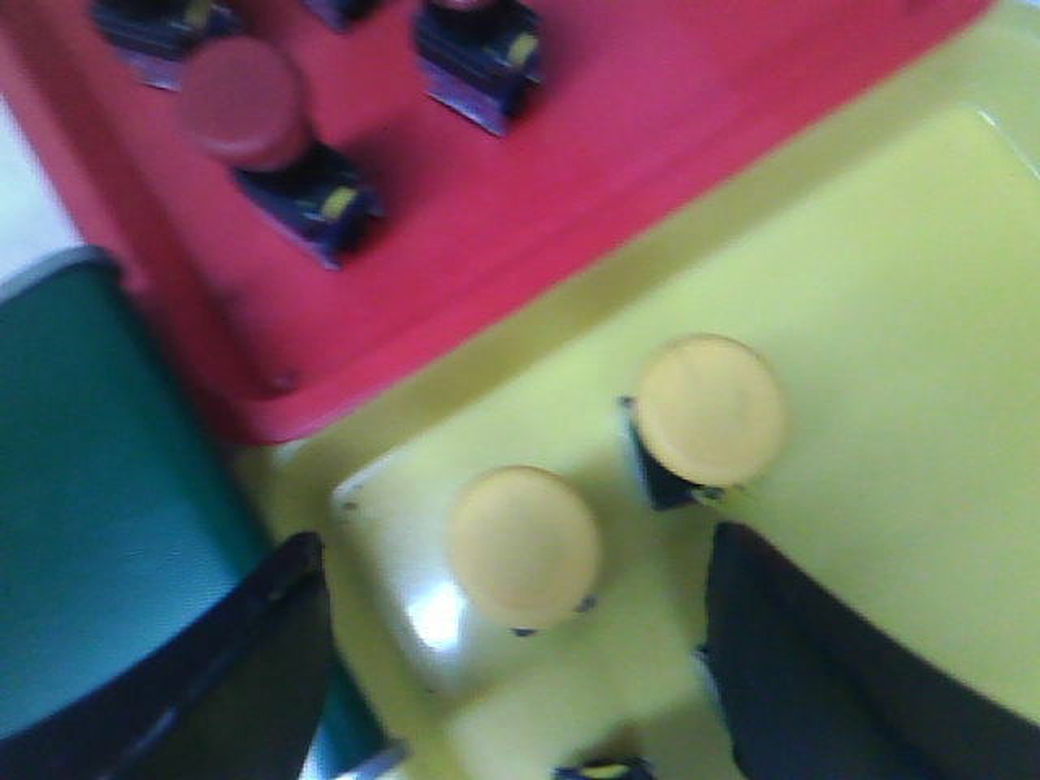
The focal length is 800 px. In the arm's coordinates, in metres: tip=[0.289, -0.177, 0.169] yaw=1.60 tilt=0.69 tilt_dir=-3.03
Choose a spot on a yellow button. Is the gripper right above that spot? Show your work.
Yellow button: at (525, 553)
Going straight down, the gripper lands at: (557, 612)
Gap right in the image ≈ -0.008 m
Gap up in the image ≈ 0.014 m
Image right, in the arm's axes = (cos(yaw), sin(yaw)) = (cos(1.60), sin(1.60)) = (-0.029, 1.000)
Image up, in the arm's axes = (-sin(yaw), cos(yaw)) = (-1.000, -0.029)
Move = gap right × image right + gap up × image up = -0.008 × (-0.029, 1.000) + 0.014 × (-1.000, -0.029) = (-0.014, -0.008) m
Goal = tip + move = (0.289, -0.177) + (-0.014, -0.008) = (0.275, -0.185) m
Length of the move = √((-0.014)² + (-0.008)²) = 0.016 m
Lined up (within 0.02 m)? 0.016 < 0.02, so yes
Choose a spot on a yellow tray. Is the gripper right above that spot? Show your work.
Yellow tray: at (871, 255)
Going straight down, the gripper lands at: (557, 612)
Gap right in the image ≈ 0.114 m
Gap up in the image ≈ 0.123 m
Image right, in the arm's axes = (cos(yaw), sin(yaw)) = (cos(1.60), sin(1.60)) = (-0.029, 1.000)
Image up, in the arm's axes = (-sin(yaw), cos(yaw)) = (-1.000, -0.029)
Move = gap right × image right + gap up × image up = 0.114 × (-0.029, 1.000) + 0.123 × (-1.000, -0.029) = (-0.126, 0.110) m
Goal = tip + move = (0.289, -0.177) + (-0.126, 0.110) = (0.163, -0.067) m
Length of the move = √((-0.126)² + 0.110²) = 0.167 m
Lined up (within 0.02 m)? 0.167 ≥ 0.02, so no
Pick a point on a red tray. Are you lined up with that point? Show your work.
Red tray: at (667, 93)
Going straight down, the gripper lands at: (557, 612)
Gap right in the image ≈ 0.047 m
Gap up in the image ≈ 0.192 m
Image right, in the arm's axes = (cos(yaw), sin(yaw)) = (cos(1.60), sin(1.60)) = (-0.029, 1.000)
Image up, in the arm's axes = (-sin(yaw), cos(yaw)) = (-1.000, -0.029)
Move = gap right × image right + gap up × image up = 0.047 × (-0.029, 1.000) + 0.192 × (-1.000, -0.029) = (-0.193, 0.041) m
Goal = tip + move = (0.289, -0.177) + (-0.193, 0.041) = (0.096, -0.136) m
Length of the move = √((-0.193)² + 0.041²) = 0.197 m
Lined up (within 0.02 m)? 0.197 ≥ 0.02, so no
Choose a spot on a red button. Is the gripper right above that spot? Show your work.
Red button: at (244, 101)
Going straight down, the gripper lands at: (557, 612)
Gap right in the image ≈ -0.081 m
Gap up in the image ≈ 0.137 m
Image right, in the arm's axes = (cos(yaw), sin(yaw)) = (cos(1.60), sin(1.60)) = (-0.029, 1.000)
Image up, in the arm's axes = (-sin(yaw), cos(yaw)) = (-1.000, -0.029)
Move = gap right × image right + gap up × image up = -0.081 × (-0.029, 1.000) + 0.137 × (-1.000, -0.029) = (-0.135, -0.085) m
Goal = tip + move = (0.289, -0.177) + (-0.135, -0.085) = (0.154, -0.262) m
Length of the move = √((-0.135)² + (-0.085)²) = 0.160 m
Lined up (within 0.02 m)? 0.160 ≥ 0.02, so no
